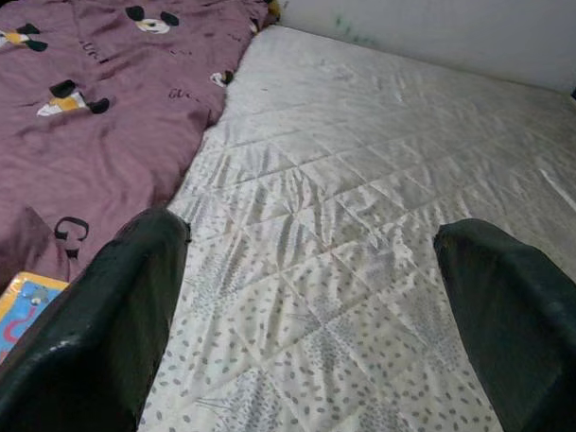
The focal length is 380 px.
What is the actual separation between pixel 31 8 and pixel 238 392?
1075 millimetres

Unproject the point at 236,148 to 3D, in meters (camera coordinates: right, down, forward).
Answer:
(-0.098, -0.128, 0.737)

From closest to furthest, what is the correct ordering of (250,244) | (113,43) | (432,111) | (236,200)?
(250,244) < (236,200) < (113,43) < (432,111)

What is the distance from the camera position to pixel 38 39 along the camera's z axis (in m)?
0.87

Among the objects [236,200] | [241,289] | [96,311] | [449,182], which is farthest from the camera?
[449,182]

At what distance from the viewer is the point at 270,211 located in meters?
0.63

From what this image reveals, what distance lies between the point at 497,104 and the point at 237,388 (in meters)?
1.15

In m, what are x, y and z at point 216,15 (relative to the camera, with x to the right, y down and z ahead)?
(-0.216, -0.602, 1.150)

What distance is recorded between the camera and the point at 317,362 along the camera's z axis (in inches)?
17.93

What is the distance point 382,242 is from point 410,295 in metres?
0.10

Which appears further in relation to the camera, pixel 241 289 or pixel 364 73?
pixel 364 73

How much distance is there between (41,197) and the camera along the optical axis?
52.4 centimetres

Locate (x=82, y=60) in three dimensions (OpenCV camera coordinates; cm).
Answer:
(-44.8, -34.1, 83.3)

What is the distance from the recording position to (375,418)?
1.387 feet

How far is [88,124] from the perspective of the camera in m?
0.68

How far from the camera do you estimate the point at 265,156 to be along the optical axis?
0.74 meters

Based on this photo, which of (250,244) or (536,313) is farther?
(250,244)

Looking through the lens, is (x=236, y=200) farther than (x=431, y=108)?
No

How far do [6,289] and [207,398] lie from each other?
0.25 m

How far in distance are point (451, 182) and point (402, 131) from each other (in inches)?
7.54

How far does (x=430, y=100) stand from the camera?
1.09m

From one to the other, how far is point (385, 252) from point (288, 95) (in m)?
0.51

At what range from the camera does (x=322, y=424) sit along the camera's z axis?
0.41 meters
